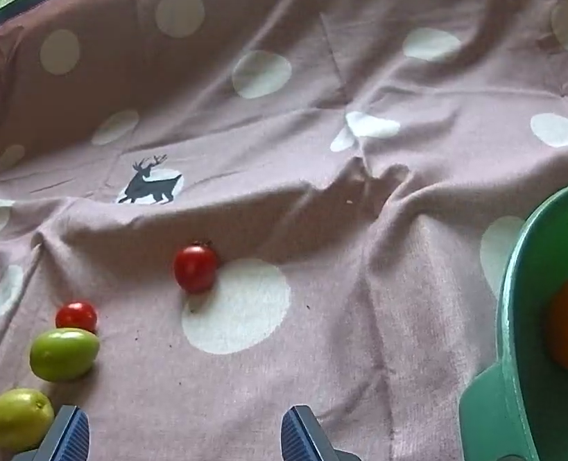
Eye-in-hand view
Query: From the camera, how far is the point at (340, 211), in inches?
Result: 10.5
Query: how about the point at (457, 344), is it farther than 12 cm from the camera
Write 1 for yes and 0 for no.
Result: 1
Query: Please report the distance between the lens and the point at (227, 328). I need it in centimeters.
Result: 24.0
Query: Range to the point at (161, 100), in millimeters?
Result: 496
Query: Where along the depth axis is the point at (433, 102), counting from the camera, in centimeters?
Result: 38.1
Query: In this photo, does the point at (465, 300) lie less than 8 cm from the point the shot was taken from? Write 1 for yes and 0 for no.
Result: 0
